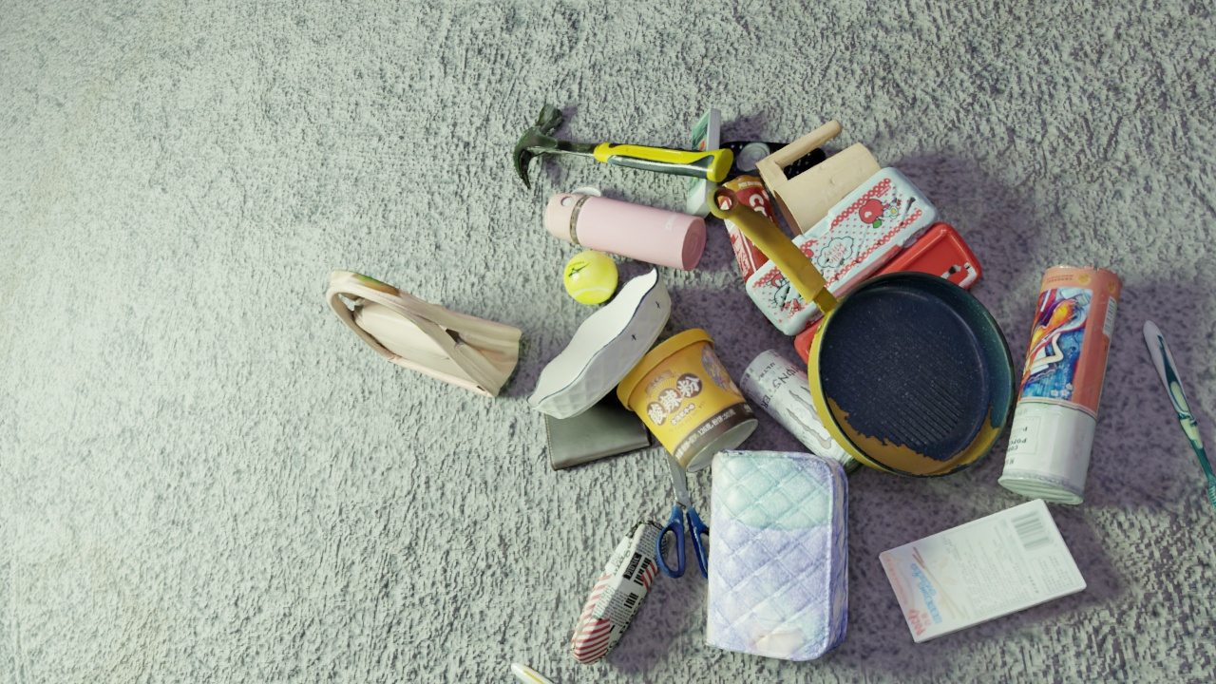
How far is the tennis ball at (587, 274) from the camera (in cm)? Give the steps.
Edges: (563, 277), (618, 277)
Physical size parallel to the image plane ≈ 6.7 cm
Size in the image = 618 − 563 = 55 px
Focal length ≈ 870 px
Depth = focal length × physical size ÷ size in the image = 870 × 6.7 ÷ 55 = 106.0 cm
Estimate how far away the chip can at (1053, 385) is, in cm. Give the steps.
Edges: (1085, 267), (1038, 498)
Physical size parallel to the image plane ≈ 22.0 cm
Size in the image = √((1085 − 1038)² + (498 − 267)²) = 236 px
Depth = focal length × physical size ÷ size in the image = 870 × 22.0 ÷ 236 = 81.1 cm
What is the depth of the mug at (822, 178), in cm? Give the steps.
Edges: (775, 201), (867, 148)
Physical size parallel to the image plane ≈ 11.7 cm
Size in the image = √((867 − 775)² + (201 − 148)²) = 106 px
Depth = focal length × physical size ÷ size in the image = 870 × 11.7 ÷ 106 = 96.0 cm
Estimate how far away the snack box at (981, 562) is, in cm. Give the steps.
Edges: (896, 598), (1064, 542)
Physical size parallel to the image plane ≈ 16.3 cm
Size in the image = √((1064 − 896)² + (598 − 542)²) = 177 px
Depth = focal length × physical size ÷ size in the image = 870 × 16.3 ÷ 177 = 80.1 cm
